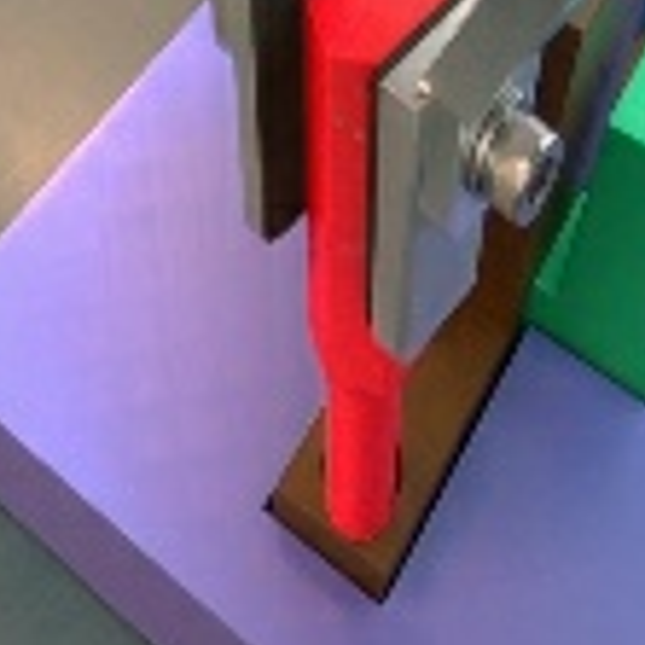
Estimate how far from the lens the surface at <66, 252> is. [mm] 250 mm
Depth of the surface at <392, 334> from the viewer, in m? 0.145 m
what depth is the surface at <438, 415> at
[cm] 21.8 cm
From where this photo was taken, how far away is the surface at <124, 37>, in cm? 37.1 cm
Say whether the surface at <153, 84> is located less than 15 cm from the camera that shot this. no
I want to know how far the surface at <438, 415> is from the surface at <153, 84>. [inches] 4.9 in
